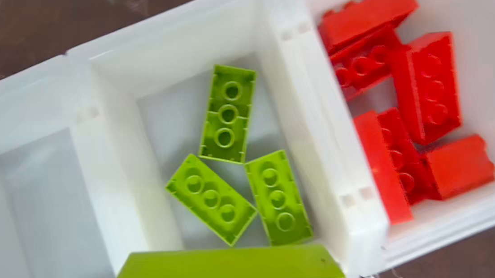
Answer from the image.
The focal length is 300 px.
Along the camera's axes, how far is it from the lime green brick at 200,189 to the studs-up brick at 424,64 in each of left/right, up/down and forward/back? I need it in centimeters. right by 14.7; up by 7.8; back by 3.0
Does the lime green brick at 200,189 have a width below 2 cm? No.
